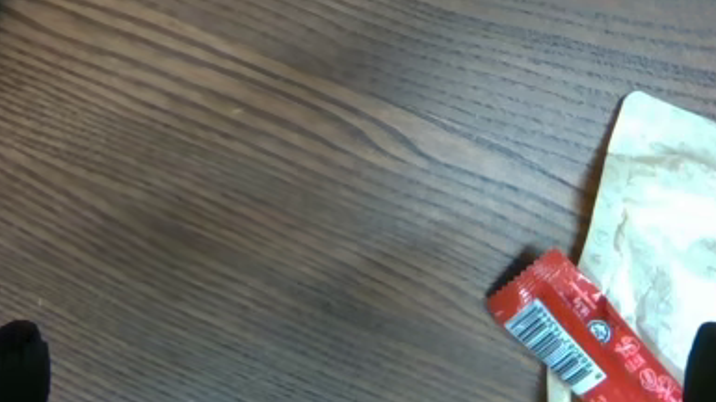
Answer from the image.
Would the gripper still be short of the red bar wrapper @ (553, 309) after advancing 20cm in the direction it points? no
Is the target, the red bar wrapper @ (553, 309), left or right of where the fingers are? right
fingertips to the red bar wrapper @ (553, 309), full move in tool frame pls right by 6.7cm, down by 7.0cm and forward by 9.0cm
